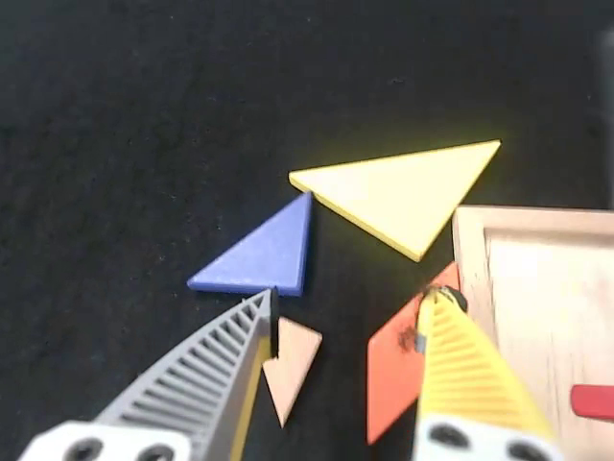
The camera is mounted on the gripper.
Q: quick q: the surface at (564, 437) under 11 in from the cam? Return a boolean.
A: true
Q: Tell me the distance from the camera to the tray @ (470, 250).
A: 6.8 in
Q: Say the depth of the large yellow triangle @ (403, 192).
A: 7.3 in
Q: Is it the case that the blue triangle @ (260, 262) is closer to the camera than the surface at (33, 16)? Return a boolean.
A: true
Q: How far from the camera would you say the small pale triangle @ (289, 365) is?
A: 6.3 in
